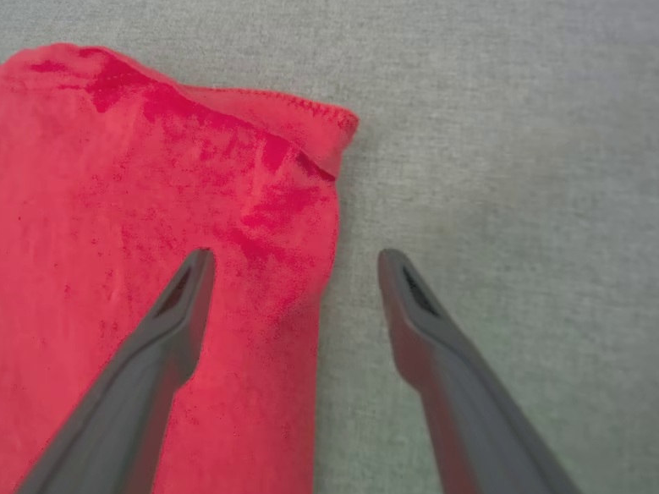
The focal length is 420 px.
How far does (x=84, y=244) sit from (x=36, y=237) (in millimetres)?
22

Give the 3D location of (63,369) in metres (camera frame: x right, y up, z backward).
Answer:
(-0.095, -0.044, -0.140)

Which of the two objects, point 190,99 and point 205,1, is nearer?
point 190,99

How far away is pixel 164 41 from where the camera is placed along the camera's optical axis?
0.183m

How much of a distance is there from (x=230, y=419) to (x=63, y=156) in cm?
12.3

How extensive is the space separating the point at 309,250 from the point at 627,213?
11.2 centimetres

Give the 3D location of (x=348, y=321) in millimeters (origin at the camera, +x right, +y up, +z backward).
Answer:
(6, -26, -146)

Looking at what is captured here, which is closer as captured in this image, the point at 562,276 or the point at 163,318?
the point at 163,318

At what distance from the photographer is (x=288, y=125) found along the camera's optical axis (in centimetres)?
14.5

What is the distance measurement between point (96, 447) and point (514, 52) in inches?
7.45

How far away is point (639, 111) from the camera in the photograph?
0.526 feet

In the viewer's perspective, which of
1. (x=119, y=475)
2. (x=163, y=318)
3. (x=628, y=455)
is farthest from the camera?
(x=628, y=455)

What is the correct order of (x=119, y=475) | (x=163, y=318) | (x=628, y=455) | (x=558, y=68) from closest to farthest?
(x=119, y=475), (x=163, y=318), (x=628, y=455), (x=558, y=68)

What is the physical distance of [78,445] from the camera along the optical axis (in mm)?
59

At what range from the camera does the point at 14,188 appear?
15.8 cm

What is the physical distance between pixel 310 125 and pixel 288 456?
0.114 metres

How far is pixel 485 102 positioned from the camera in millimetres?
164

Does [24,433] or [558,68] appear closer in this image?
[24,433]

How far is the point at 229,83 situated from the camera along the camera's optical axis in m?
0.174

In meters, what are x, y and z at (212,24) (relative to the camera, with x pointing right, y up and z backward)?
(-0.054, 0.103, -0.184)

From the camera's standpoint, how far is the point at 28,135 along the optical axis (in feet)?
0.529

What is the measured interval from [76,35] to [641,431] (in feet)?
0.919

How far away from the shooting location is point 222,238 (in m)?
0.145
